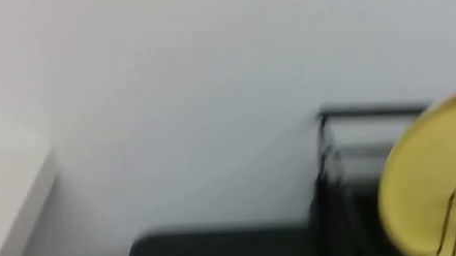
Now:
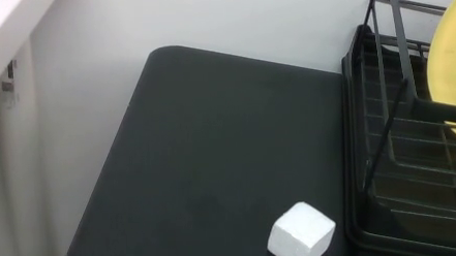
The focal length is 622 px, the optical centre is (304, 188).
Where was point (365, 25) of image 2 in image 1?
[321, 179]
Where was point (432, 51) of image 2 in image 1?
[381, 202]
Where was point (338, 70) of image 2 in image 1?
[305, 222]
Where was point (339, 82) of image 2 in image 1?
[308, 233]
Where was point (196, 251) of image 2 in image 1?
out of view
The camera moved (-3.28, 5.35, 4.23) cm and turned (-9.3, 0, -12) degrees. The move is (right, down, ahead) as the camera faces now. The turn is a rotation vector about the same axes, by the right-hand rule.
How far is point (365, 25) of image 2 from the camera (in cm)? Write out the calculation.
Same point in image 1: (321, 179)
Lens distortion: small
Without the rotation = (321, 179) rotated by (9.3, 0, 12) degrees = (333, 81)
Shift in y = 81 − 25 = 56 px
Pixels from centre = 81 − 188 = -107 px
Depth = (focal length × move down − pixels from centre × move ahead) / shift = (622 × 5.35 − (-107) × 4.23) / 56 = (3327.7 − (-452.61)) / 56 = 3780.31 / 56 = 67.5 cm
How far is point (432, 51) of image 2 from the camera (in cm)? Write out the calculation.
Same point in image 1: (381, 202)
Lens distortion: small
Without the rotation = (381, 202) rotated by (9.3, 0, 12) degrees = (388, 117)
Shift in y = 117 − 51 = 66 px
Pixels from centre = 117 − 188 = -71 px
Depth = (focal length × move down − pixels from centre × move ahead) / shift = (622 × 5.35 − (-71) × 4.23) / 66 = (3327.7 − (-300.33)) / 66 = 3628.03 / 66 = 55.0 cm
